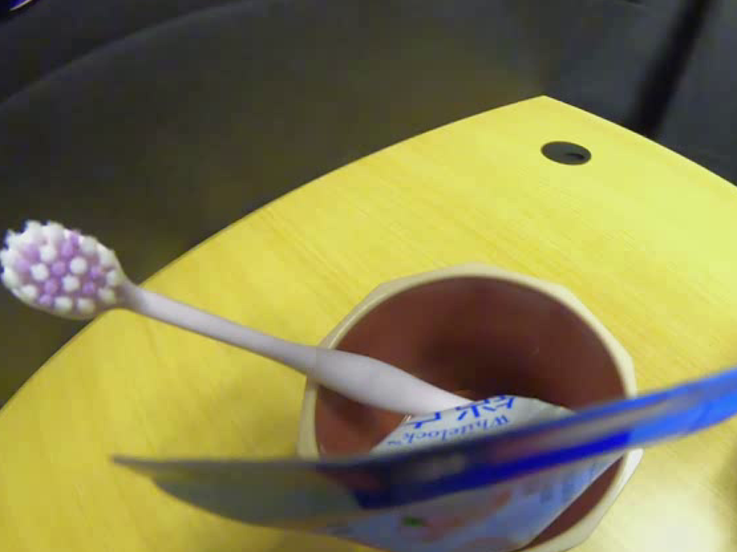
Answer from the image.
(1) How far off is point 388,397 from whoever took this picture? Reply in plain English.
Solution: Roughly 10.1 cm from the viewpoint.
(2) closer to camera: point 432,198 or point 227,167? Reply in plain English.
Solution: Point 227,167, it seems.
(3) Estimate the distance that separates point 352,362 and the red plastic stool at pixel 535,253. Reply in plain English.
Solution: I can't answer that: there isn't a red plastic stool in the photo.
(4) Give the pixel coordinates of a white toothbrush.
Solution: 223,333
